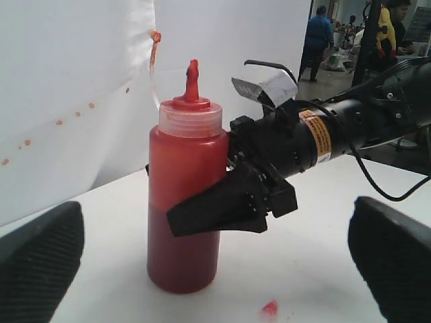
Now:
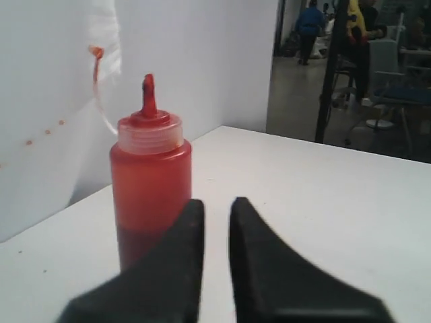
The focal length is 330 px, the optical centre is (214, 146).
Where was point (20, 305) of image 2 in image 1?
hidden
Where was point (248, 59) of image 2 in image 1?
[280, 61]
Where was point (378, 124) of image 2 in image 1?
[401, 144]
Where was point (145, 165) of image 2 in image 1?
[182, 149]
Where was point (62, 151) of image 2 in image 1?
[90, 135]
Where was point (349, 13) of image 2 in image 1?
[380, 24]
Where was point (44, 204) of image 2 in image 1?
[68, 186]
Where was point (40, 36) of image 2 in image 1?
[82, 15]
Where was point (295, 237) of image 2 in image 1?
[322, 244]
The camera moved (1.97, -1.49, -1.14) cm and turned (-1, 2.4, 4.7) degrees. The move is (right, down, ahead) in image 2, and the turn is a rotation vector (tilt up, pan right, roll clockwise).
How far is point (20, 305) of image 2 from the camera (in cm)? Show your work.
In image 1: hidden, so can't triangulate
Depth ~ 30.9 cm
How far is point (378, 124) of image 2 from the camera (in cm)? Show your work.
In image 1: (401, 144)
Lens distortion: small
With the camera's turn undone = (401, 144) rotated by (1, -2.4, -4.7) degrees = (382, 124)
Parallax in x = 382 - 378 = 4 px, too small to triangulate
Depth ~ 338.1 cm
